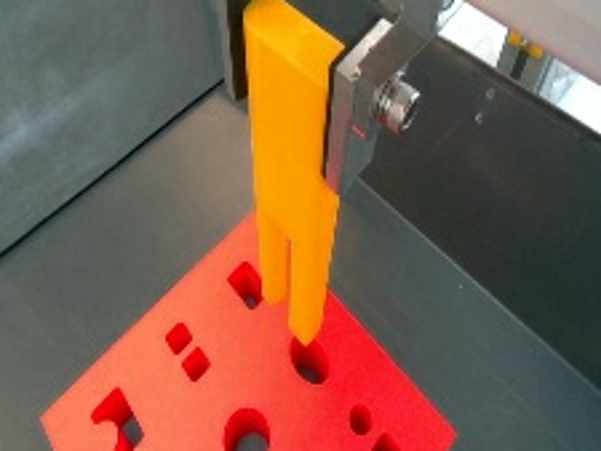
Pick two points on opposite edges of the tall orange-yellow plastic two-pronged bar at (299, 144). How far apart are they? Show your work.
Real span ~ 13.8 cm
Endpoints: (290, 7), (312, 340)
Span in pixels = sqrt((312 - 290)**2 + (340 - 7)**2) = 334 px
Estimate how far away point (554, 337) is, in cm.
37.8
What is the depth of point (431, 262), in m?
0.434
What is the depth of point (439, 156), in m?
0.398
